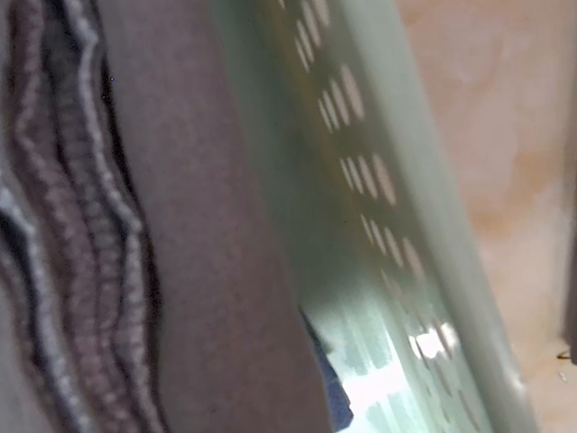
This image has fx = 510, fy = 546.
Q1. Would the spot at (490, 90) be more than 10cm from the camera in this shot? Reply YES or NO.
A1. YES

Q2. What is the direct line distance between the spot at (527, 370) and the spot at (319, 335), in cm?
A2. 6.8cm

Q3. What's the range from the camera to the spot at (463, 168), in cm?
A3. 16.5cm

Q4. The spot at (319, 335): more than 30cm from the lens or not? Reply YES or NO.
A4. NO

Q5. Distance between the spot at (463, 168) and the spot at (481, 147) please
In cm, please.
A5. 0.7cm

